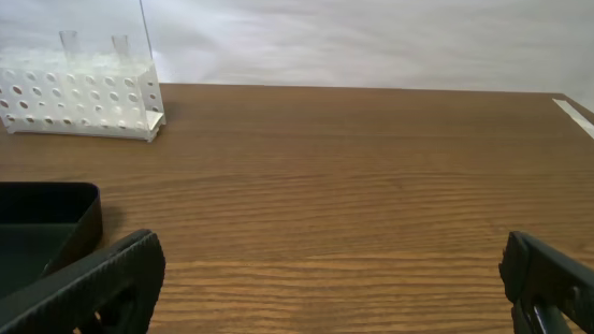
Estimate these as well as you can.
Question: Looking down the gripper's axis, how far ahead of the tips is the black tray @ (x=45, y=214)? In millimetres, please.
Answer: 139 millimetres

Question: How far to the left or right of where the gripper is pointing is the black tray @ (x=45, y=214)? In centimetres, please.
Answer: left 26.6 centimetres

